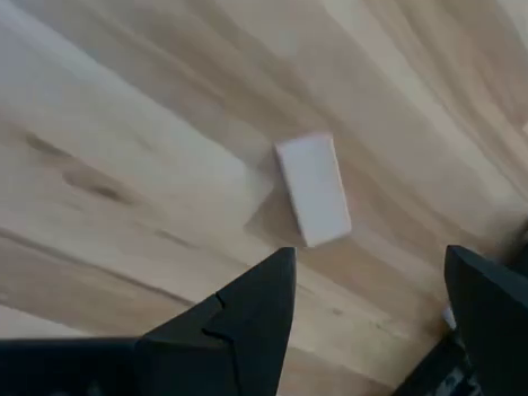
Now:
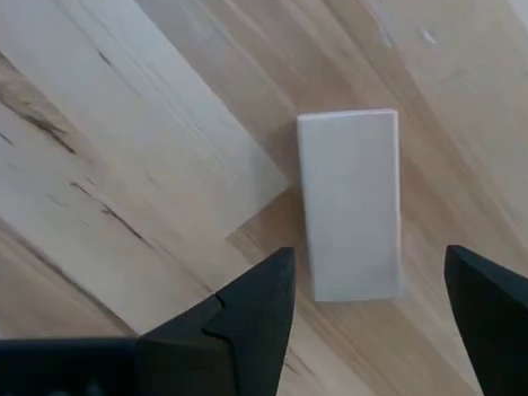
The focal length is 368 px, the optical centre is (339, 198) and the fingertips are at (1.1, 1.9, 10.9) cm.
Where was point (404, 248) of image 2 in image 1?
[346, 205]
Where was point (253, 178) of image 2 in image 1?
[250, 187]
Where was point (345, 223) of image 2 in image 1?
[316, 201]
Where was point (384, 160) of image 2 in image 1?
[331, 163]
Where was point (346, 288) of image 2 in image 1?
[324, 235]
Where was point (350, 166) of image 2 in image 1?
[313, 170]
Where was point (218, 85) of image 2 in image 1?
[219, 138]
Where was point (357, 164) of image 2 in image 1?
[316, 168]
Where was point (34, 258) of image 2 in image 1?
[112, 278]
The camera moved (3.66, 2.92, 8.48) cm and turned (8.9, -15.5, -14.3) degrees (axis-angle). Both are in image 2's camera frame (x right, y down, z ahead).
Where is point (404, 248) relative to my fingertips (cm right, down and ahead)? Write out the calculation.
In image 1: (346, 205)
Lens distortion: small
Without the rotation = (346, 205) rotated by (-8.9, 15.5, 14.3) degrees = (439, 279)
Shift in x = 439 - 404 = 35 px
Pixels from centre = 439 - 339 = 100 px
Depth = (focal length * move right - pixels from centre * move ahead) / shift = (368 * 3.66 - 100 * 8.48) / 35 = (1346.88 - 848) / 35 = 498.88 / 35 = 14.3 cm
Right of the camera = (x - centre x) * depth / focal length = (404 - 339) * 14.3 / 368 = 2.5 cm
Down from the camera = (y - centre y) * depth / focal length = (248 - 198) * 14.3 / 368 = 1.9 cm
Offset = (right, down, depth) - fingertips = (2.5, 1.9, 14.3) - (1.1, 1.9, 10.9) = (1.4, 0.0, 3.4) cm
If I closed now, would that point be between the fingertips? no
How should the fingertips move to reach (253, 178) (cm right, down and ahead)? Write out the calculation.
In image 1: (250, 187)
Lens distortion: small
Without the rotation = (250, 187) rotated by (-8.9, 15.5, 14.3) degrees = (349, 235)
Shift in x = 349 - 253 = 96 px
Pixels from centre = 349 - 339 = 10 px
Depth = (focal length * move right - pixels from centre * move ahead) / shift = (368 * 3.66 - 10 * 8.48) / 96 = (1346.88 - 84.8) / 96 = 1262.08 / 96 = 13.1 cm
Right of the camera = (x - centre x) * depth / focal length = (253 - 339) * 13.1 / 368 = -3.1 cm
Down from the camera = (y - centre y) * depth / focal length = (178 - 198) * 13.1 / 368 = -0.7 cm
Offset = (right, down, depth) - fingertips = (-3.1, -0.7, 13.1) - (1.1, 1.9, 10.9) = (-4.2, -2.6, 2.2) cm
If I closed now, would that point be between the fingertips? no
